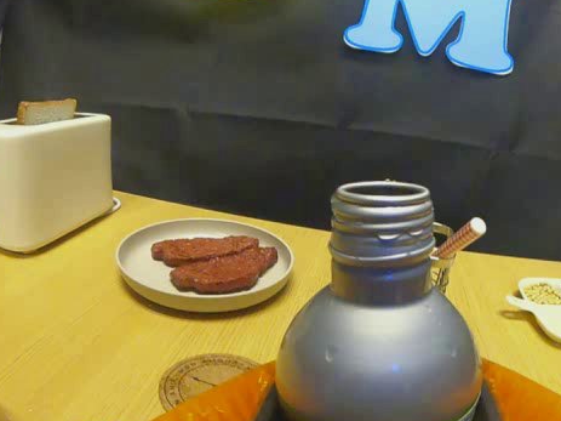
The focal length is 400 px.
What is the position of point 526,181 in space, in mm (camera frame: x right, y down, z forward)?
(447, -62, 627)

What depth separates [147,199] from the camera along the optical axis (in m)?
0.647

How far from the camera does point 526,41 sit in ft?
1.869

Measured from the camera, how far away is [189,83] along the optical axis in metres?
0.711

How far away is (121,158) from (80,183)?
29.9 cm

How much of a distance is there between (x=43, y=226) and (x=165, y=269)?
0.185 metres

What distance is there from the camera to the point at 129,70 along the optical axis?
28.72 inches

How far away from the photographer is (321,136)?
689 mm

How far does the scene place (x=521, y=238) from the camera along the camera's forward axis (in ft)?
2.147

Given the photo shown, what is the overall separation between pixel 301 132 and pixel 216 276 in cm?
40.7

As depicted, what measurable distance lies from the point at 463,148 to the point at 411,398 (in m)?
0.654

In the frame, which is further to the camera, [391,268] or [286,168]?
[286,168]

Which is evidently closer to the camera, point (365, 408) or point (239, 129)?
point (365, 408)

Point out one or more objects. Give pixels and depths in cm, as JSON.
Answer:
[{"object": "coaster", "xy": [200, 376], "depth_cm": 24.2}, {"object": "bottle", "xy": [378, 383], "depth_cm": 8.8}]

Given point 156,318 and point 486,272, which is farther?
point 486,272

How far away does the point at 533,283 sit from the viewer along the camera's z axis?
432 millimetres

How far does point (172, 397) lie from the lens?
22.0cm

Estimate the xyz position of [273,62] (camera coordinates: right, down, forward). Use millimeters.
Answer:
(-25, -302, 673)
